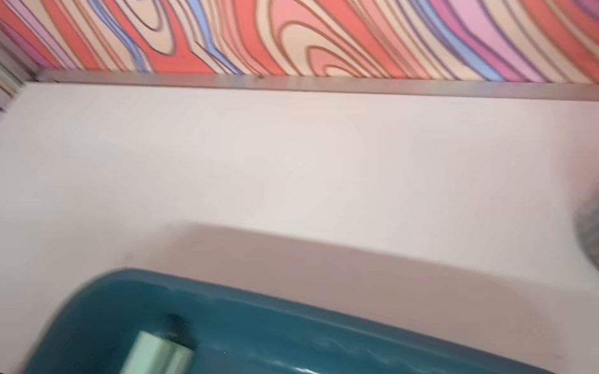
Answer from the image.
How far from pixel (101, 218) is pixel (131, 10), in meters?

The actual distance between pixel (131, 10) and pixel (101, 218) is close to 0.220 m.

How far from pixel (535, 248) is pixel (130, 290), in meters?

The actual distance between pixel (130, 290) and pixel (535, 248) is close to 0.287 m.

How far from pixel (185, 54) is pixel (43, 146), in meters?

The actual distance between pixel (43, 146) and pixel (185, 54) is close to 0.197 m.

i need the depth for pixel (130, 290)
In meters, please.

From where the picture was taken, pixel (130, 290) is about 0.313 m away.

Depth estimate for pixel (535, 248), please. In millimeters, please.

The distance from the camera to pixel (535, 248) is 289 mm.

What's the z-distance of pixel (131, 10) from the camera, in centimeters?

Along the camera's viewing axis, pixel (131, 10) is 50.5 cm out.

